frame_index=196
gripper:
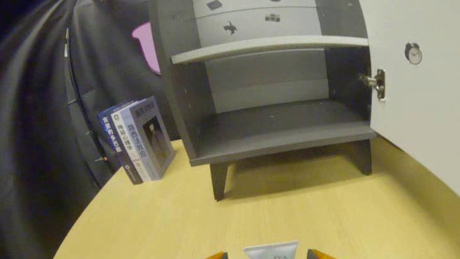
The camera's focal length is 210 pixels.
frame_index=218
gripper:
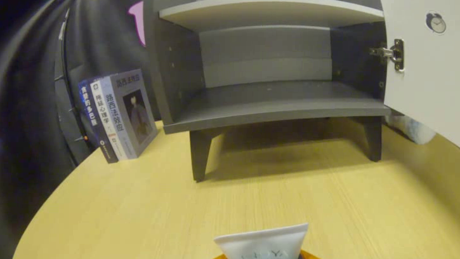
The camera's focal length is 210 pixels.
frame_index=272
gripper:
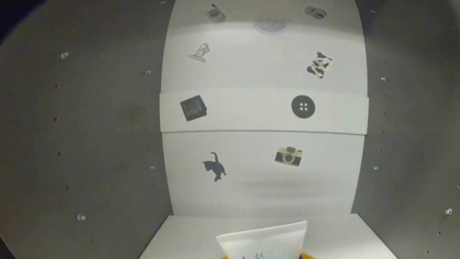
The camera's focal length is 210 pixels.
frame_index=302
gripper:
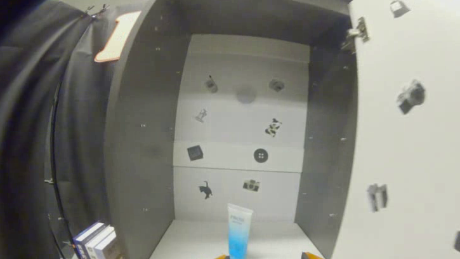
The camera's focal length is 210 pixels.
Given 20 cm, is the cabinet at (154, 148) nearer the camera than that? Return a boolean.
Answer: false
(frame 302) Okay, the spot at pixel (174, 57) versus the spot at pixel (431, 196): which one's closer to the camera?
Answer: the spot at pixel (431, 196)
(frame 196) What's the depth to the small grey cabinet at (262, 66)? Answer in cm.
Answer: 57.8 cm
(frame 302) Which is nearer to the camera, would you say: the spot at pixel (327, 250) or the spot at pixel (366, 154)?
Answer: the spot at pixel (366, 154)
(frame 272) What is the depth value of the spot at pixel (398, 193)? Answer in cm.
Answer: 18.9 cm
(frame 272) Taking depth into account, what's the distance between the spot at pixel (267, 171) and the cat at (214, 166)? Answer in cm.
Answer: 8.7 cm
